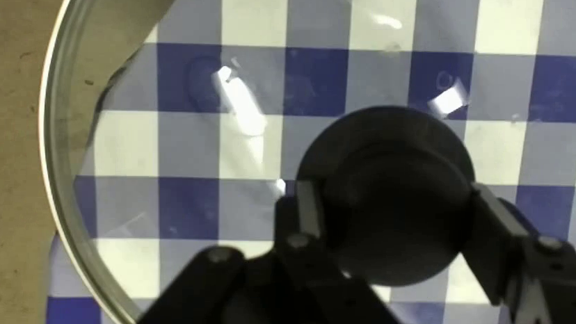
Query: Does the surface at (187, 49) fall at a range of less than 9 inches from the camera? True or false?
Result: false
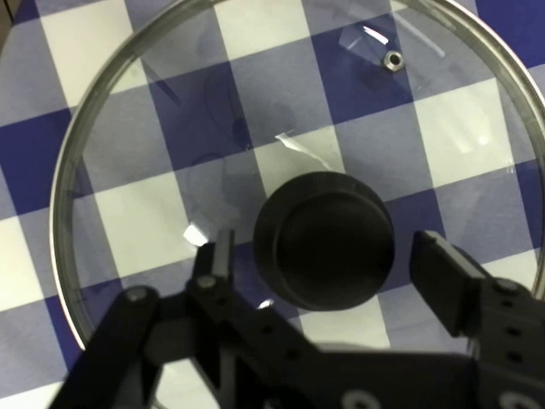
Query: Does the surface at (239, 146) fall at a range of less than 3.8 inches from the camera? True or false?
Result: false
